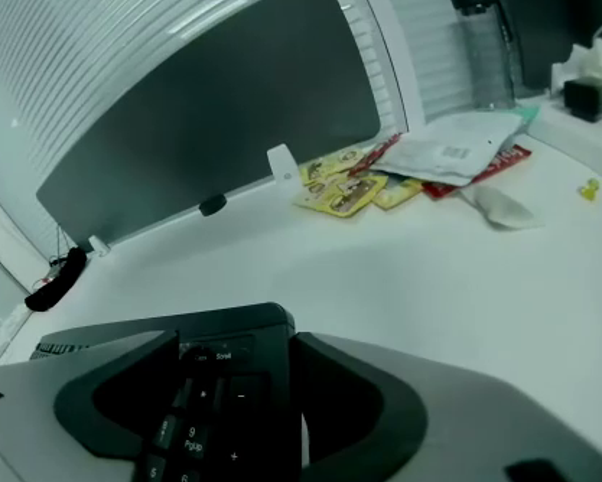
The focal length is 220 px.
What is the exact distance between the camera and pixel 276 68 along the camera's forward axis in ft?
0.794

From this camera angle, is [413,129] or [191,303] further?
[413,129]

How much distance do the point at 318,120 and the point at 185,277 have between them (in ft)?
0.928

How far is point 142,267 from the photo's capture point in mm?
294

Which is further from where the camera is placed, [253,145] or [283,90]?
[253,145]

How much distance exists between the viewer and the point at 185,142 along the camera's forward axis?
0.961 ft

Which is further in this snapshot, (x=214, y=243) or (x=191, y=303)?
(x=214, y=243)

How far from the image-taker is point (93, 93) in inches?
9.05

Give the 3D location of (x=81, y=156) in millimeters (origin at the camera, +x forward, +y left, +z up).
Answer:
(274, 430, 171)

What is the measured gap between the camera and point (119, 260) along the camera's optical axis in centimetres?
34.6

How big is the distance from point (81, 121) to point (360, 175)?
0.531 metres

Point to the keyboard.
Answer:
(194, 429)

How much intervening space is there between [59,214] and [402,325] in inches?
29.25

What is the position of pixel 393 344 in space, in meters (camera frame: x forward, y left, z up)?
(0.138, -0.062, -0.066)

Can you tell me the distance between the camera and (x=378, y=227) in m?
0.209

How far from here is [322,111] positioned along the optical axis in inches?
11.23

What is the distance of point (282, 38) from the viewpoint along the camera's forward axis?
21.8 cm
